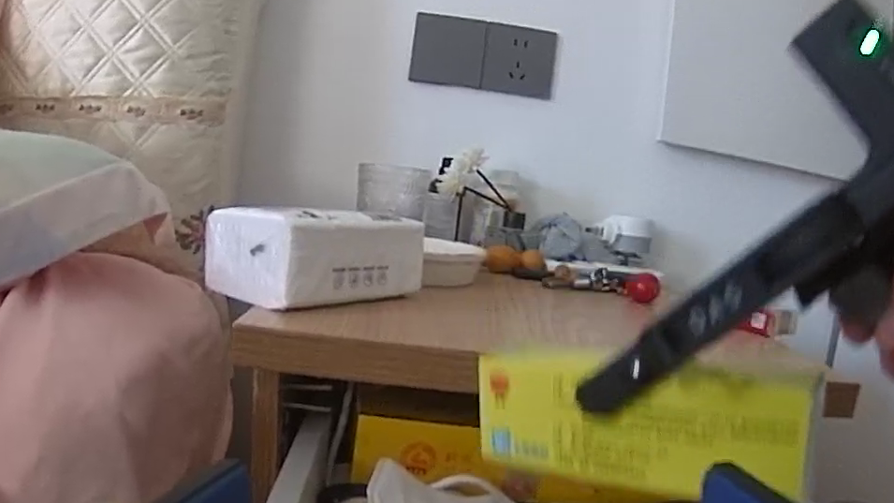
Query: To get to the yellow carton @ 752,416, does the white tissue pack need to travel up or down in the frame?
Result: Down.
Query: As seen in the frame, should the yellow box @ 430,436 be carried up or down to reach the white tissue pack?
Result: Up.
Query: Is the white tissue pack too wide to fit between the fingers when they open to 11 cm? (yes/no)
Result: No.
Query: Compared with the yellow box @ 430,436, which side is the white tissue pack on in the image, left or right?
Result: Left.
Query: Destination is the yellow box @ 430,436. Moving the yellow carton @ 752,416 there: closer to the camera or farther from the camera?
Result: Farther.
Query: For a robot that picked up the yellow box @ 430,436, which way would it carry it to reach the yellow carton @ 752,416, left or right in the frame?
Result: Right.
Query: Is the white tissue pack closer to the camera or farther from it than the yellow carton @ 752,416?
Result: Farther.
